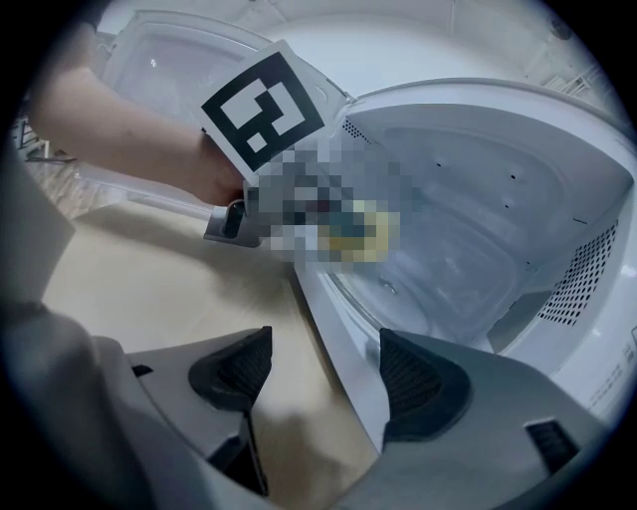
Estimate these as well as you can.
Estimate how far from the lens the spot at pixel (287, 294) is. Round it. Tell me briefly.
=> The spot at pixel (287, 294) appears at a camera distance of 7 inches.
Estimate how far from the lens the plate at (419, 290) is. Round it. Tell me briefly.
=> The plate at (419, 290) appears at a camera distance of 11 inches.
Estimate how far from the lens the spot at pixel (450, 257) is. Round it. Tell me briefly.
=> The spot at pixel (450, 257) appears at a camera distance of 10 inches.
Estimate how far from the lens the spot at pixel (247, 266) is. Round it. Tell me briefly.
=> The spot at pixel (247, 266) appears at a camera distance of 7 inches.
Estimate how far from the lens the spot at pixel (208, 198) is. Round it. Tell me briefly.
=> The spot at pixel (208, 198) appears at a camera distance of 5 inches.
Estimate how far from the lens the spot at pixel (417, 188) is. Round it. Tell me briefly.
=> The spot at pixel (417, 188) appears at a camera distance of 11 inches.
